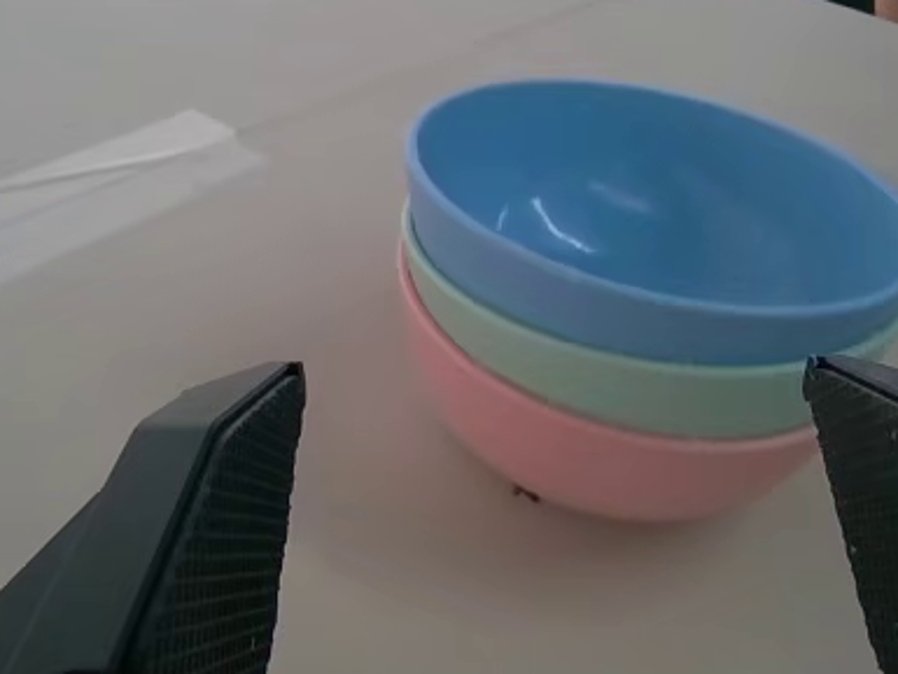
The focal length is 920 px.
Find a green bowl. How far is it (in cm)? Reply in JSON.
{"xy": [684, 399], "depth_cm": 19.6}
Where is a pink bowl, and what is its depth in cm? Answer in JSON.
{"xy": [584, 467], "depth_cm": 21.3}
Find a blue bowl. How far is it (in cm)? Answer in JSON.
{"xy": [637, 222], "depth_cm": 29.4}
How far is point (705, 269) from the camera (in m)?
0.284
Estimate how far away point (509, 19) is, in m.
0.586
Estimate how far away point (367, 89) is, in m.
0.462
